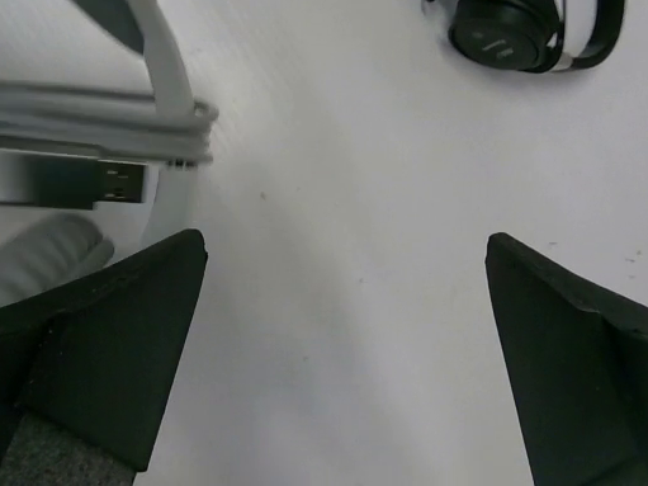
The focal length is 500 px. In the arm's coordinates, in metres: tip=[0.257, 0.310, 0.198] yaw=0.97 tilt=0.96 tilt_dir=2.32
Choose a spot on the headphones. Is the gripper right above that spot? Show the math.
Headphones: pixel (507, 22)
Going straight down, the gripper lands at: (271, 220)
Offset right in the picture ≈ 0.139 m
Offset up in the picture ≈ 0.127 m
Picture right, in the arm's axes = (cos(yaw), sin(yaw)) = (cos(0.97), sin(0.97)) = (0.565, 0.825)
Picture up, in the arm's axes = (-sin(yaw), cos(yaw)) = (-0.825, 0.565)
Move = offset right × picture right + offset up × picture up = 0.139 × (0.565, 0.825) + 0.127 × (-0.825, 0.565) = (-0.026, 0.186) m
Goal = tip + move = (0.257, 0.310) + (-0.026, 0.186) = (0.231, 0.496) m
Distance to move = √((-0.026)² + 0.186²) = 0.188 m
Lined up (within 0.02 m)? 0.188 ≥ 0.02, so no
